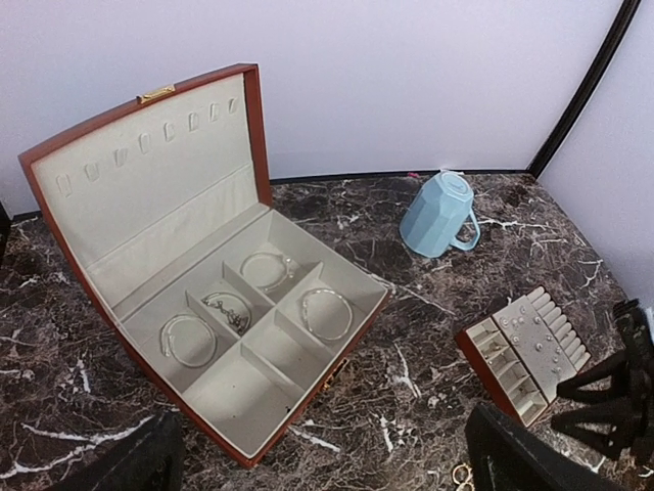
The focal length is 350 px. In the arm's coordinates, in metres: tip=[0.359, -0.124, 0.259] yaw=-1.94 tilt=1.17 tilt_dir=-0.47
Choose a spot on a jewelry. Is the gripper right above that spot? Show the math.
Jewelry: at (310, 294)
Going straight down, the gripper lands at: (264, 483)
Offset right in the picture ≈ 0.038 m
Offset up in the picture ≈ 0.213 m
Picture right, in the arm's axes = (cos(yaw), sin(yaw)) = (cos(-1.94), sin(-1.94)) = (-0.361, -0.933)
Picture up, in the arm's axes = (-sin(yaw), cos(yaw)) = (0.933, -0.361)
Move = offset right * picture right + offset up * picture up = 0.038 * (-0.361, -0.933) + 0.213 * (0.933, -0.361) = (0.185, -0.112) m
Target = tip + move = (0.359, -0.124) + (0.185, -0.112) = (0.544, -0.236) m
Length of the move = sqrt(0.185^2 + (-0.112)^2) = 0.216 m
Lined up (within 0.02 m)? 0.216 >= 0.02, so no
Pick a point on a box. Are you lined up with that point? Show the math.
Box: at (237, 311)
Going straight down, the gripper lands at: (264, 483)
Offset right in the picture ≈ -0.042 m
Offset up in the picture ≈ 0.181 m
Picture right, in the arm's axes = (cos(yaw), sin(yaw)) = (cos(-1.94), sin(-1.94)) = (-0.361, -0.933)
Picture up, in the arm's axes = (-sin(yaw), cos(yaw)) = (0.933, -0.361)
Move = offset right * picture right + offset up * picture up = -0.042 * (-0.361, -0.933) + 0.181 * (0.933, -0.361) = (0.184, -0.026) m
Target = tip + move = (0.359, -0.124) + (0.184, -0.026) = (0.543, -0.150) m
Length of the move = sqrt(0.184^2 + (-0.026)^2) = 0.186 m
Lined up (within 0.02 m)? 0.186 >= 0.02, so no
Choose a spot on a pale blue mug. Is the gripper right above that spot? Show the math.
Pale blue mug: at (432, 222)
Going straight down, the gripper lands at: (264, 483)
Offset right in the picture ≈ 0.196 m
Offset up in the picture ≈ 0.314 m
Picture right, in the arm's axes = (cos(yaw), sin(yaw)) = (cos(-1.94), sin(-1.94)) = (-0.361, -0.933)
Picture up, in the arm's axes = (-sin(yaw), cos(yaw)) = (0.933, -0.361)
Move = offset right * picture right + offset up * picture up = 0.196 * (-0.361, -0.933) + 0.314 * (0.933, -0.361) = (0.222, -0.296) m
Target = tip + move = (0.359, -0.124) + (0.222, -0.296) = (0.581, -0.420) m
Length of the move = sqrt(0.222^2 + (-0.296)^2) = 0.370 m
Lined up (within 0.02 m)? 0.370 >= 0.02, so no
